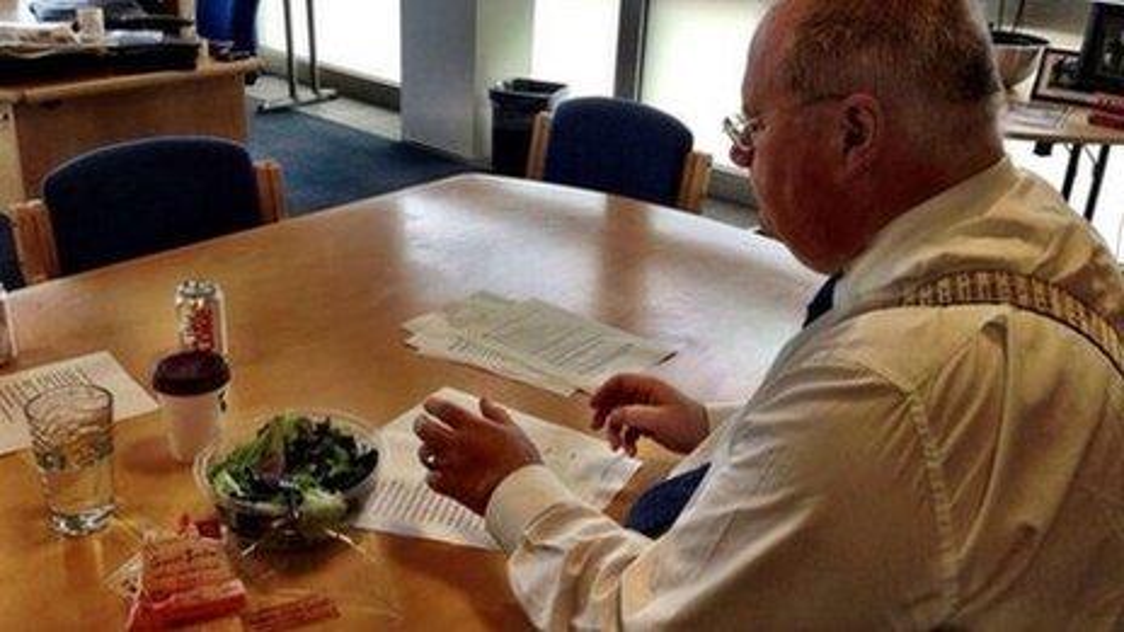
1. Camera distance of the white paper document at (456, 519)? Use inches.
62 inches.
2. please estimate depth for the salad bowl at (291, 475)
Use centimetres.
156 centimetres.
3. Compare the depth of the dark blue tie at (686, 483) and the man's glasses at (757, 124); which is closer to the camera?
The man's glasses.
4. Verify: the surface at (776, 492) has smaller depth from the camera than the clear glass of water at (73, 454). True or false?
True.
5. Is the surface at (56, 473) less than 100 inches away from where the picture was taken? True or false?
True.
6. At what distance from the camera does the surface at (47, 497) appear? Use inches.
61 inches.
